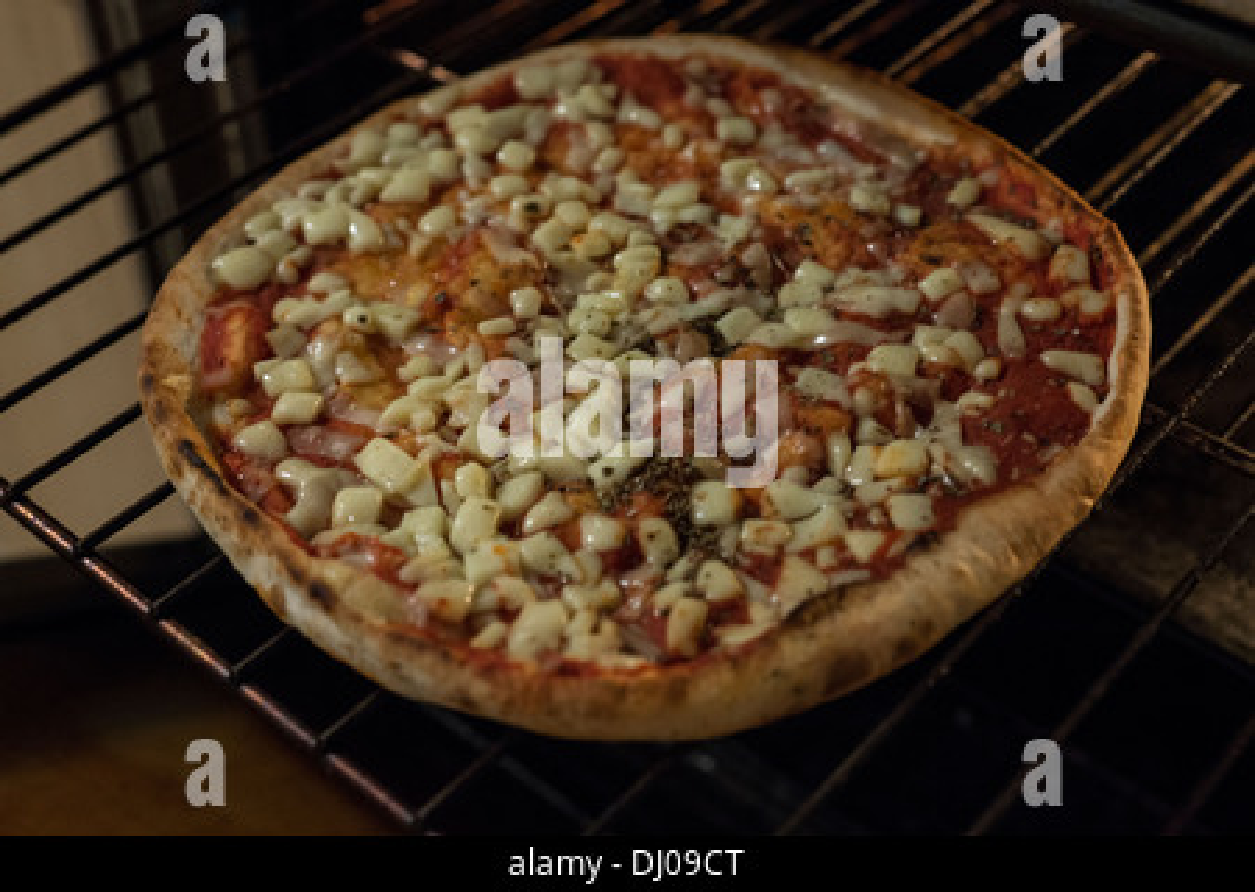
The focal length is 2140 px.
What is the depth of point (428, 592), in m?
0.538
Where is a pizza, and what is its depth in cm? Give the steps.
Pixel: (642, 386)
Opposite edges: (149, 419), (1144, 352)
Apparent size = √((1144 − 149)² + (419 − 352)²) = 997 px
True size ≈ 27.5 cm
Distance from the camera = focal length × true size / apparent size = 2140 × 27.5 / 997 = 59.0 cm
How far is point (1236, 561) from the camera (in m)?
0.634
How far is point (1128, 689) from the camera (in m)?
0.675
